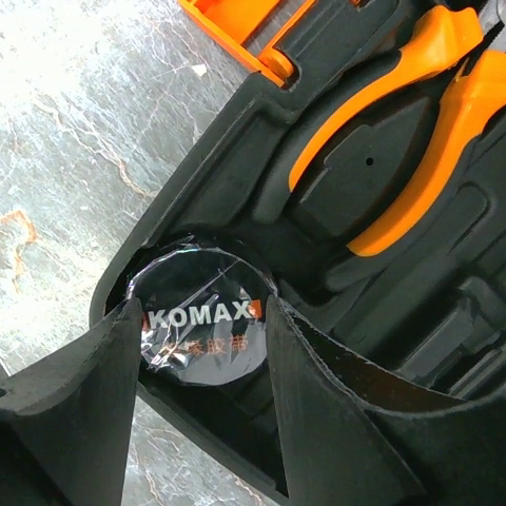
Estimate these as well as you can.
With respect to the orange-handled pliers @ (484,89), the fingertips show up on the left side of the frame.
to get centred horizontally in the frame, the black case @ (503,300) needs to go left.
